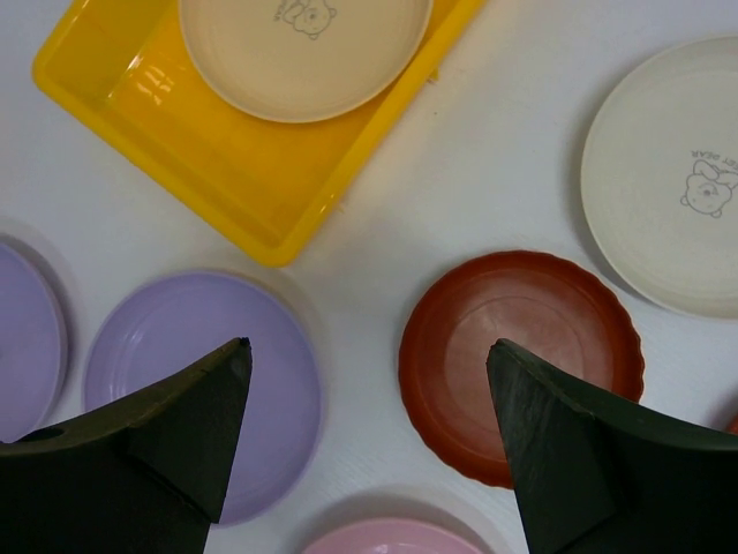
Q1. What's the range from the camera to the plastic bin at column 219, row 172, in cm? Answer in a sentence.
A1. In this image, the depth of the plastic bin at column 219, row 172 is roughly 37.5 cm.

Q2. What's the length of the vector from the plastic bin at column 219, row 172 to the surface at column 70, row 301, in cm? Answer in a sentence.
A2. distance from the plastic bin at column 219, row 172 to the surface at column 70, row 301 is roughly 17.3 cm

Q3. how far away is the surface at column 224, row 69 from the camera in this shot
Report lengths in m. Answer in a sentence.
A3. The surface at column 224, row 69 is at a depth of 0.356 m.

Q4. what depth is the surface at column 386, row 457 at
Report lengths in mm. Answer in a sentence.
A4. The depth of the surface at column 386, row 457 is 354 mm.

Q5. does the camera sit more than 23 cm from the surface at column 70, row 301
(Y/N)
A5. Y

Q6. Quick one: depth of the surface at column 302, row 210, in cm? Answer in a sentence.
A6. The camera is separated from the surface at column 302, row 210 by 36.5 cm.

